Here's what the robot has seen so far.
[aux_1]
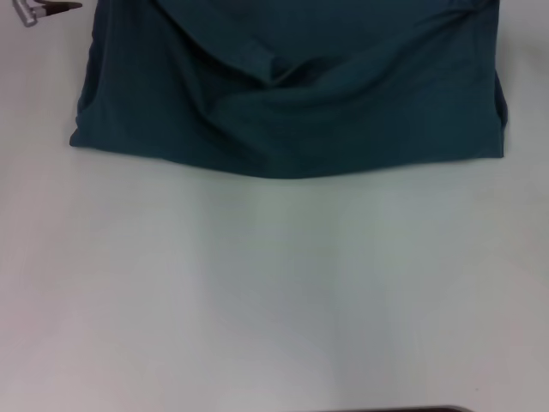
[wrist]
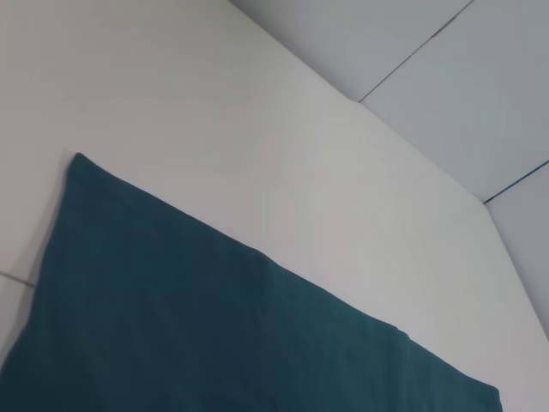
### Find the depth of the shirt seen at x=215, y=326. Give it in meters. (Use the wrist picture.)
0.370 meters.

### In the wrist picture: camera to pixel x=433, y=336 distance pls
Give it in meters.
0.600 meters.

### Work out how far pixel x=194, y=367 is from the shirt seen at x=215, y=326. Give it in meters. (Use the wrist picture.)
0.040 meters.

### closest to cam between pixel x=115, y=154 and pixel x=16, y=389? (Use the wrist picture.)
Pixel x=16, y=389.

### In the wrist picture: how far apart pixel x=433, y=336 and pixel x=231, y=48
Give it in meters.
0.431 meters.

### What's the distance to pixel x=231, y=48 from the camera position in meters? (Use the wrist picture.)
0.677 meters.

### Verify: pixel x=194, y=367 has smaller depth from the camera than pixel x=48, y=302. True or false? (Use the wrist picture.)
False.

